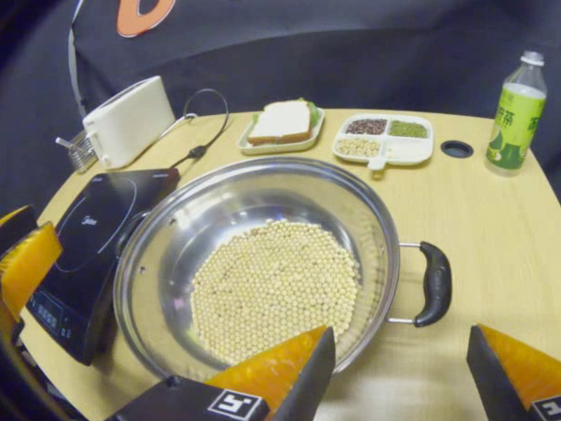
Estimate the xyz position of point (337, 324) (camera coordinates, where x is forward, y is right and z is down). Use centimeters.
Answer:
(23.3, 4.2, 11.1)

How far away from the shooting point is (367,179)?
39.9cm

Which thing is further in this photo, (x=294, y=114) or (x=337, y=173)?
(x=294, y=114)

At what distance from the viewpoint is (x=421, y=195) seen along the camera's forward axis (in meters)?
0.345

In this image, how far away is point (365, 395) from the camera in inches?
7.48

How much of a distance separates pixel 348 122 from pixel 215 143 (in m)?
0.275

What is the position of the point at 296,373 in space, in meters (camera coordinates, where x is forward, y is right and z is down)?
(0.100, 0.000, 0.072)

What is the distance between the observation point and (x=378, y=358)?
8.35 inches

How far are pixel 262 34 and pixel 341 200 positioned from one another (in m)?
0.612

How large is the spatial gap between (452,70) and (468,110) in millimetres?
129

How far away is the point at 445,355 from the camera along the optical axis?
0.191 meters

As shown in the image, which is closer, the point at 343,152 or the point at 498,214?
the point at 498,214

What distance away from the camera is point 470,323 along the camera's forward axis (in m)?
0.203

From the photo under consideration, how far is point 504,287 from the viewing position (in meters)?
0.215

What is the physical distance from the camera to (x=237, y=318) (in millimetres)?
271

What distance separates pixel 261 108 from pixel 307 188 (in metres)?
0.551

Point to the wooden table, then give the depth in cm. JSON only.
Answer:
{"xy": [519, 249], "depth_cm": 23.7}
